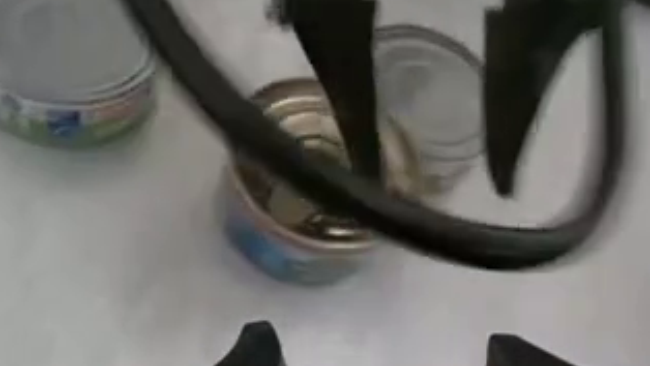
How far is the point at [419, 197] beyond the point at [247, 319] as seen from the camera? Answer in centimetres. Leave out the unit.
6.3

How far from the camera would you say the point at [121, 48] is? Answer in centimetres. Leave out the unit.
29.6

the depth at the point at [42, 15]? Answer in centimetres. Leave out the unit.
29.4

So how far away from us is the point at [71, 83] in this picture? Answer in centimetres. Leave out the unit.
28.0

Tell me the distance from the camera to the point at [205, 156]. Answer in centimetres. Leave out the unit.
32.1

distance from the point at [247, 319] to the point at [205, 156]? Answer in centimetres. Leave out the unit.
8.4

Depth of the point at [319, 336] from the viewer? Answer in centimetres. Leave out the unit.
28.6

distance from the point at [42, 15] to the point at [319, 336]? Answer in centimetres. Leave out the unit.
18.1

